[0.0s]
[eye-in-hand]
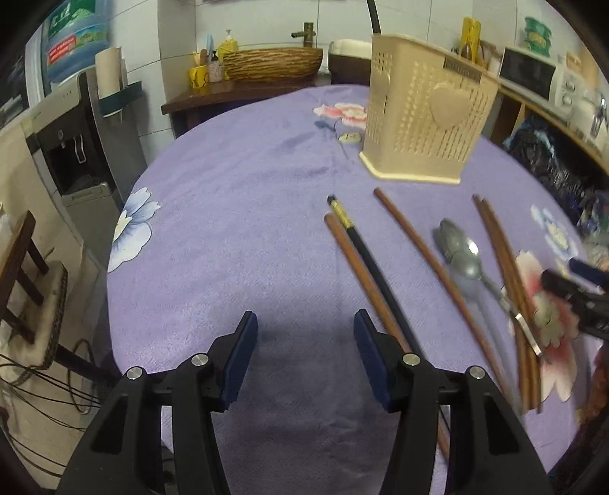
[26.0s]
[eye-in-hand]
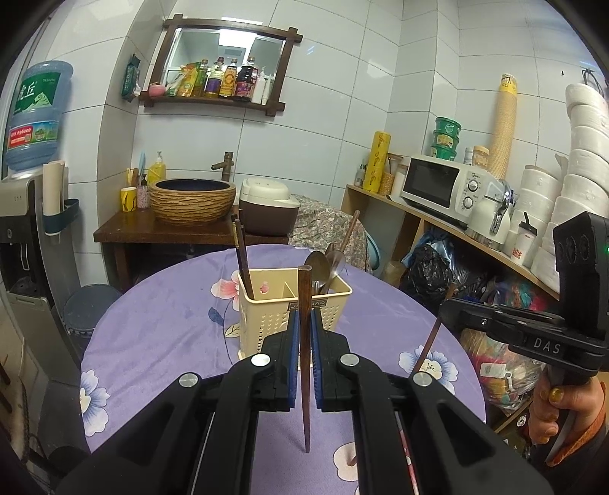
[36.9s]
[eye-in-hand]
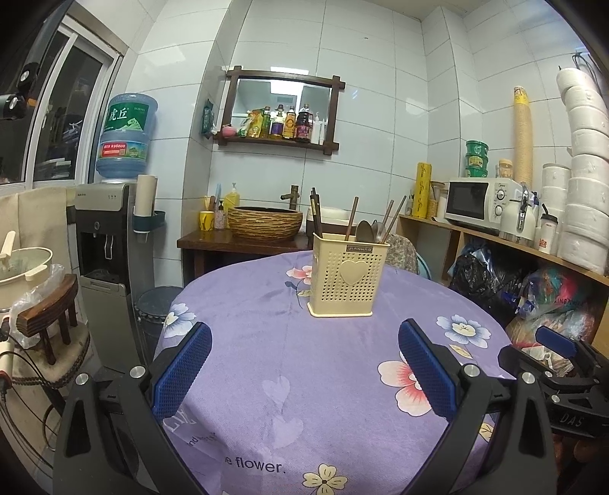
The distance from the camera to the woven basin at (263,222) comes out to 101 cm.
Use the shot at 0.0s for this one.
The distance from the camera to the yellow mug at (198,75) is 71 cm.
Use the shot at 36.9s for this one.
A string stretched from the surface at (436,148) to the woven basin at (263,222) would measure 129 cm.
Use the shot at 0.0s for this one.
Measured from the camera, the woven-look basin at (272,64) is 56 cm away.
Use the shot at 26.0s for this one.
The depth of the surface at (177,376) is 27 cm.
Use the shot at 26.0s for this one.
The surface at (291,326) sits 10 cm from the camera.
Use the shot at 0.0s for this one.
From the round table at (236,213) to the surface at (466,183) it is 29 cm.
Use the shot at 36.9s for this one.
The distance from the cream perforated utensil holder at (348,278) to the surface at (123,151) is 98 cm.
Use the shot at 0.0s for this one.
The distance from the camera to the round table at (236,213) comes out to 19 cm.
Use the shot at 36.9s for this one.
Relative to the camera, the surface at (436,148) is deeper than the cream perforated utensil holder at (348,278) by 89 cm.
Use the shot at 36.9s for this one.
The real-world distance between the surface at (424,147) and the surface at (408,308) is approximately 144 cm.
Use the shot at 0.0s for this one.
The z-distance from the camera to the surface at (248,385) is 11 cm.
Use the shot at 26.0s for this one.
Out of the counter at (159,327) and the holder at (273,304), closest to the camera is the holder.
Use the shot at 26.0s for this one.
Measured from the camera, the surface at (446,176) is 85 cm away.
